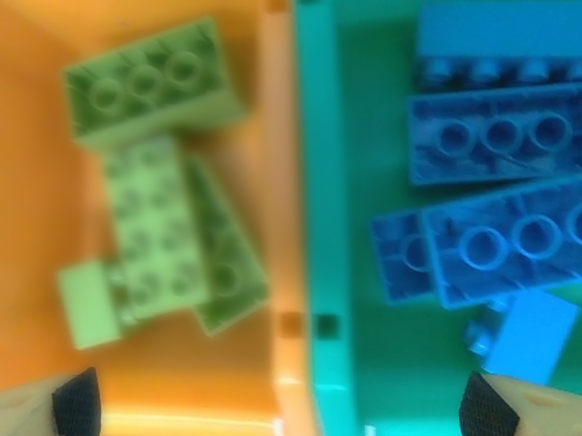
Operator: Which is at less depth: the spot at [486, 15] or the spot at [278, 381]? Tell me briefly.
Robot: Should be the spot at [278, 381].
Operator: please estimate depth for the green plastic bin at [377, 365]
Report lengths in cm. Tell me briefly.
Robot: 20.0 centimetres.
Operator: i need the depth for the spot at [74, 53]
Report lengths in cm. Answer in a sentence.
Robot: That's 21.7 centimetres.
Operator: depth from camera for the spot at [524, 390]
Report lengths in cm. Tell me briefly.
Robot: Somewhere near 8.3 centimetres.
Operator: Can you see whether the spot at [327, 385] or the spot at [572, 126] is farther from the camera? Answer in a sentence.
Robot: My answer is the spot at [572, 126].
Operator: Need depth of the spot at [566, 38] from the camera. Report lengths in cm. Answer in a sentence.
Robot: That's 16.6 centimetres.
